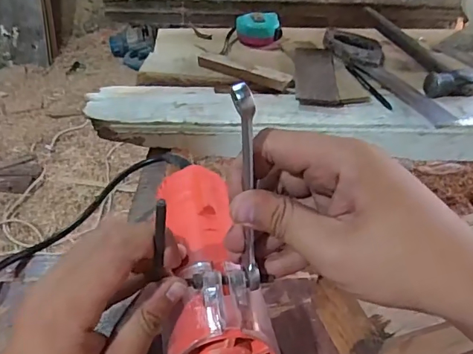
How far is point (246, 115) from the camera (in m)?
0.24
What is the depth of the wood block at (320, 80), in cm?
70.9
